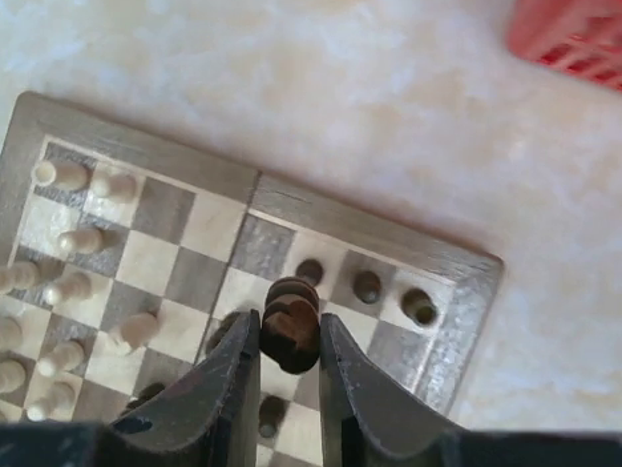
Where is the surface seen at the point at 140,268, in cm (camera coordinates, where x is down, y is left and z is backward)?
(1.9, 9.6, -29.0)

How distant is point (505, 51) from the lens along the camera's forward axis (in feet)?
0.987

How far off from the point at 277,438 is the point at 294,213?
128mm

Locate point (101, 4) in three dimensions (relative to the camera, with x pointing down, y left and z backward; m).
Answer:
(-0.135, 0.124, -0.309)

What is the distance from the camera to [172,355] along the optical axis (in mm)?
292

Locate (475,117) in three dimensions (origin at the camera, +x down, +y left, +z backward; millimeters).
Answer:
(-66, -95, -303)

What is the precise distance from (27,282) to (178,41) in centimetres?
16.2

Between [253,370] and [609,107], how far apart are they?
286mm

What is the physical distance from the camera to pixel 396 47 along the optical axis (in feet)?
0.996

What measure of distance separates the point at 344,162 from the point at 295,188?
40mm

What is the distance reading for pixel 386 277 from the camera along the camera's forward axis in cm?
28.5

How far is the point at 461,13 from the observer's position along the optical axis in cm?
30.1

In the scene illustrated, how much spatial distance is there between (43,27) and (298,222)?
7.66 inches

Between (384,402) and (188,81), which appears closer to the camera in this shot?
(384,402)

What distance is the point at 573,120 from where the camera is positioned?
0.988ft

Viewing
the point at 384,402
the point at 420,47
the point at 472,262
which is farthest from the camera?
the point at 420,47

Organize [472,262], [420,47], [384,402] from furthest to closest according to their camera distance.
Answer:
[420,47] → [472,262] → [384,402]

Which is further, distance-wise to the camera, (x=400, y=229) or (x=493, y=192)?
(x=493, y=192)

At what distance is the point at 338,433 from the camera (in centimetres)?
8.3

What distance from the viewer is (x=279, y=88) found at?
30.7 cm

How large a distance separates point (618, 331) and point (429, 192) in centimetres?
14.0

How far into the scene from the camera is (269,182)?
0.284 metres
